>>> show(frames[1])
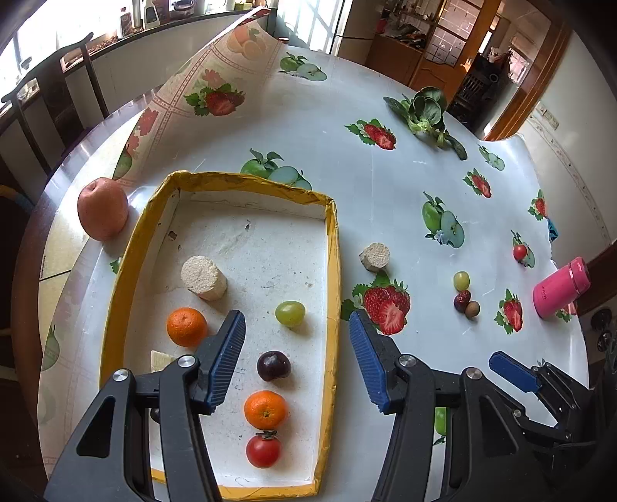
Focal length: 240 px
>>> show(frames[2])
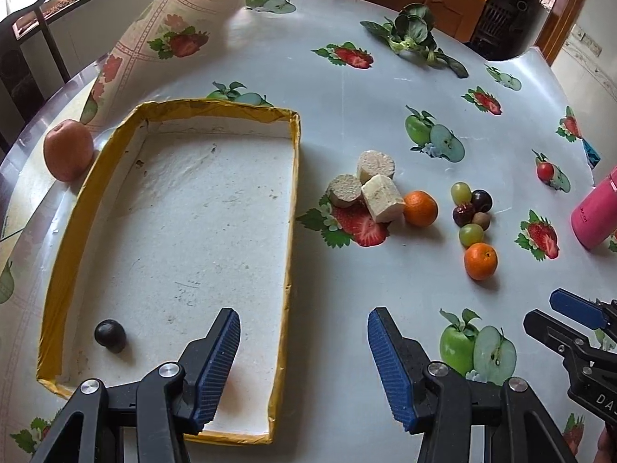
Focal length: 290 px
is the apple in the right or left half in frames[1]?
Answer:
left
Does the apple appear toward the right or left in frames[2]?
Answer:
right
